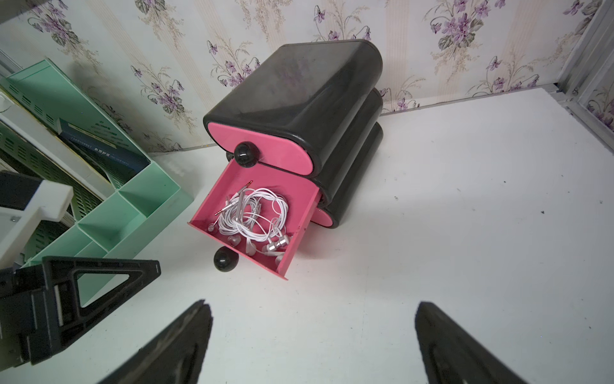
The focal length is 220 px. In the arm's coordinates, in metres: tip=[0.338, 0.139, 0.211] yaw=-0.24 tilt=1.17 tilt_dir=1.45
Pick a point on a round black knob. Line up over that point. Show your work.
Round black knob: at (246, 151)
Spot straight below the gripper: (356, 356)
Offset right in the picture ≈ -0.093 m
Offset up in the picture ≈ 0.179 m
Picture right, in the arm's axes = (cos(yaw), sin(yaw)) = (cos(-0.24), sin(-0.24)) = (0.971, -0.238)
Picture up, in the arm's axes = (-sin(yaw), cos(yaw)) = (0.238, 0.971)
Move = offset right × picture right + offset up × picture up = -0.093 × (0.971, -0.238) + 0.179 × (0.238, 0.971) = (-0.048, 0.196) m
Goal = tip + move = (0.338, 0.139) + (-0.048, 0.196) = (0.290, 0.335) m
Length of the move = √((-0.048)² + 0.196²) = 0.202 m
Lined up before moving (within 0.02 m)? 0.202 ≥ 0.02, so no
